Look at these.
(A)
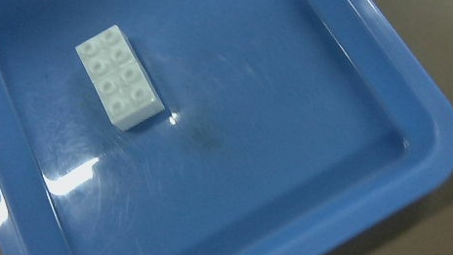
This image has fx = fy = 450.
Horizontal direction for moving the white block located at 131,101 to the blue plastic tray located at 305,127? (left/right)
Right
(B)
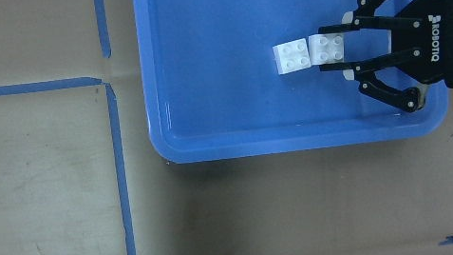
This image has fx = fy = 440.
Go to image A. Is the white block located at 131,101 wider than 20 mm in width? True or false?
True
